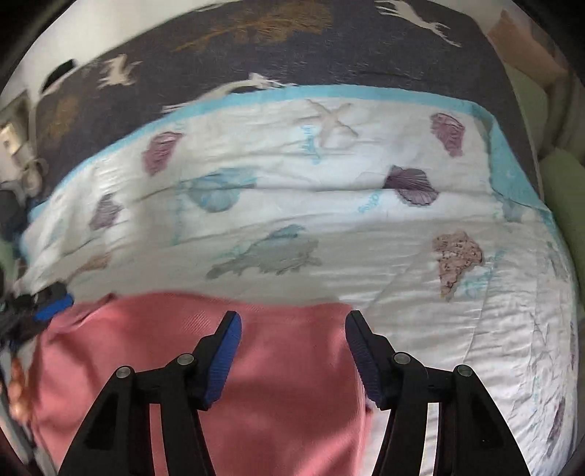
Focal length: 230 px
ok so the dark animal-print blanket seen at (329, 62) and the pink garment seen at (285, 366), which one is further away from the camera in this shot the dark animal-print blanket
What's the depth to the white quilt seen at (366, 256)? 23.3 centimeters
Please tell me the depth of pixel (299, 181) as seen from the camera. 29.9 centimeters
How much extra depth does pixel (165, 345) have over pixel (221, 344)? 6.4 centimeters
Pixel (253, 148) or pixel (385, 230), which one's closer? pixel (385, 230)
